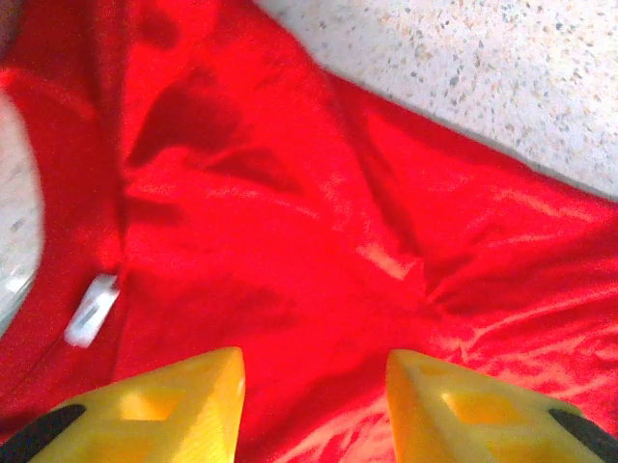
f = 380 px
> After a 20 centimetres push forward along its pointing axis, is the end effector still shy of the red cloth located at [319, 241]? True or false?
False
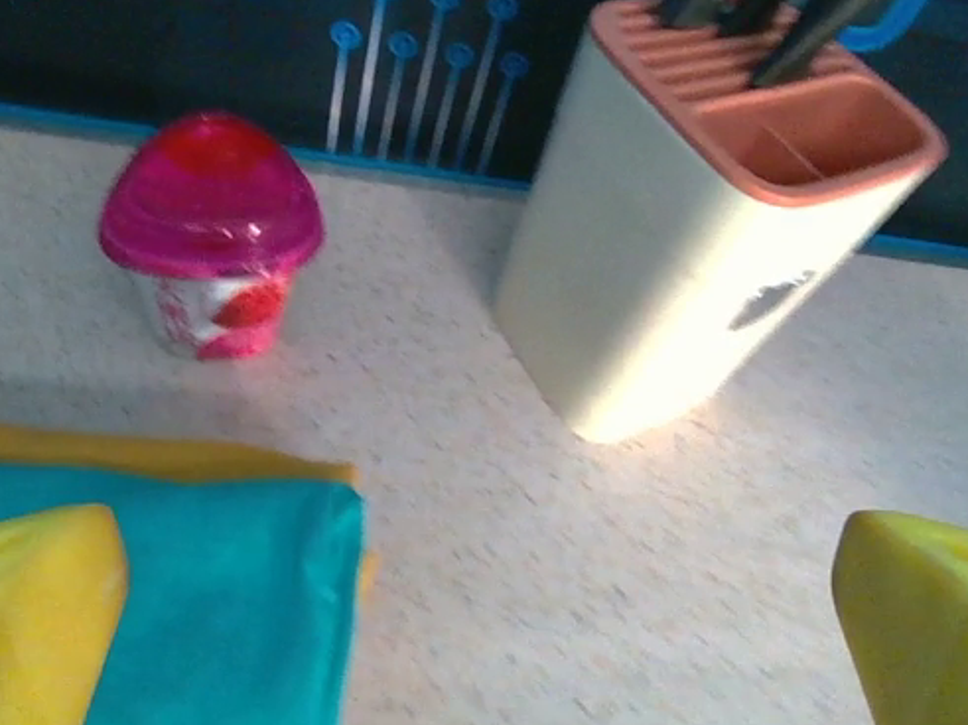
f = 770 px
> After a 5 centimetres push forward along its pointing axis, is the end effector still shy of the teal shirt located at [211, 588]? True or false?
True
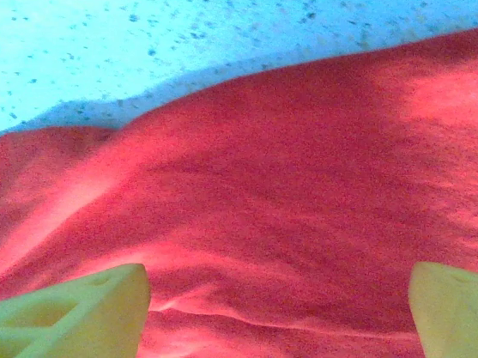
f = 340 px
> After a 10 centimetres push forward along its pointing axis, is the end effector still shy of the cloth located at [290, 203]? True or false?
False
